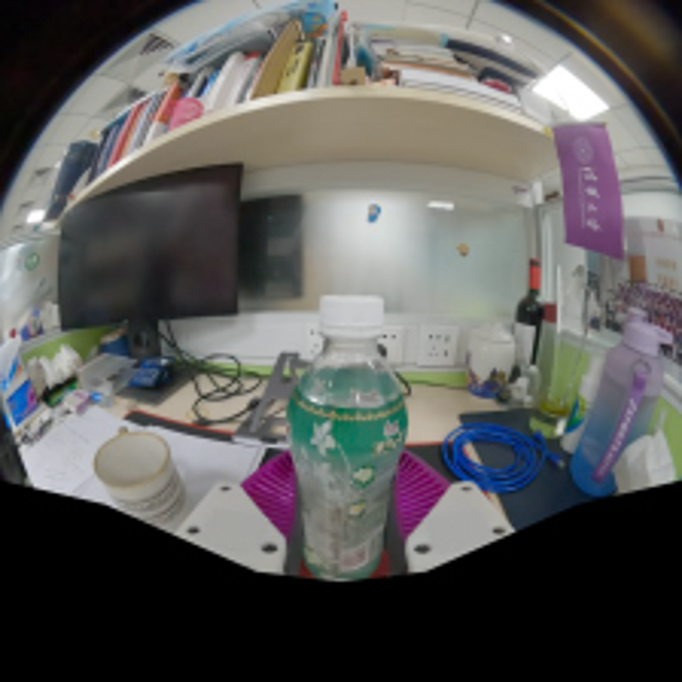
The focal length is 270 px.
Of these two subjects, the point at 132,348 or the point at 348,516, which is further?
the point at 132,348

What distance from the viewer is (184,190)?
0.402m

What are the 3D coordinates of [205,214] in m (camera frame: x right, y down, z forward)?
(-0.268, -0.247, 0.432)

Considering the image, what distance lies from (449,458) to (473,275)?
382 millimetres

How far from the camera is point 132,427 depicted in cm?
32.0

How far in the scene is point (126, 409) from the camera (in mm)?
373

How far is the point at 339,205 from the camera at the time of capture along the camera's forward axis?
1.644ft

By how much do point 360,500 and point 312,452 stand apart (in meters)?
0.037

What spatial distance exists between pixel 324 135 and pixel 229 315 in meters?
0.382

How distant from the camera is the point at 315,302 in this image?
560 mm

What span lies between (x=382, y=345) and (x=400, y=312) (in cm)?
8.5

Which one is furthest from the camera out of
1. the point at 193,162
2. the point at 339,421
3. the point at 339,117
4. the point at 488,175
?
the point at 488,175

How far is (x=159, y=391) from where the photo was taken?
44.9 cm

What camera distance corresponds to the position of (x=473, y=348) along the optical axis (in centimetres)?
44.2

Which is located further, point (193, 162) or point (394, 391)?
point (193, 162)

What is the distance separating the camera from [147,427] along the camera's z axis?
325 millimetres

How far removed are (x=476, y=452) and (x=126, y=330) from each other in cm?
81.8

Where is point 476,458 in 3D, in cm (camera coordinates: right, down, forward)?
(18.2, 16.0, 30.1)

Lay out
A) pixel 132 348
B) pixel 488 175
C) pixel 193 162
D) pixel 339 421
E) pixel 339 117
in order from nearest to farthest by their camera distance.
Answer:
pixel 339 421 → pixel 339 117 → pixel 193 162 → pixel 488 175 → pixel 132 348

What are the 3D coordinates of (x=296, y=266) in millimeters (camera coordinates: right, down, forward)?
(-95, -156, 544)

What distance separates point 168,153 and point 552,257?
2.543 ft

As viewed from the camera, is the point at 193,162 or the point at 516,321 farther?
the point at 516,321

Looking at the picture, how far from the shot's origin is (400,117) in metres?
0.271
